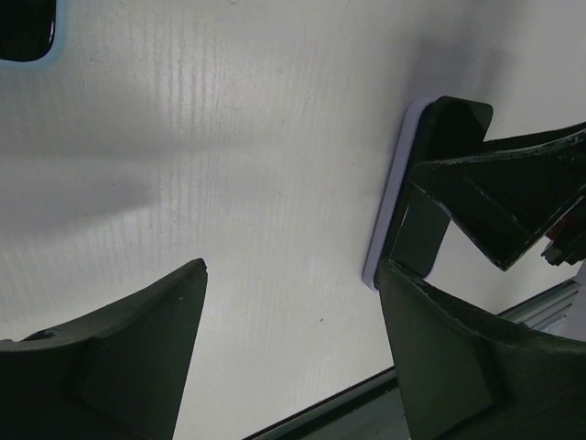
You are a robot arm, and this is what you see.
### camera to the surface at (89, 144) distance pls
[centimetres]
Around 14.3 centimetres.

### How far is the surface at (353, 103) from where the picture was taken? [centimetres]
It's roughly 20.6 centimetres from the lens.

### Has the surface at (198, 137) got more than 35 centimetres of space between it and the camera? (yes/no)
no

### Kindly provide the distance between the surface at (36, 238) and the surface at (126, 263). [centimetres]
It's about 3.9 centimetres.

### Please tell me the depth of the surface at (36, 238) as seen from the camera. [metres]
0.147 metres, roughly.

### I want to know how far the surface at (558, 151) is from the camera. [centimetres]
16.4 centimetres or so.

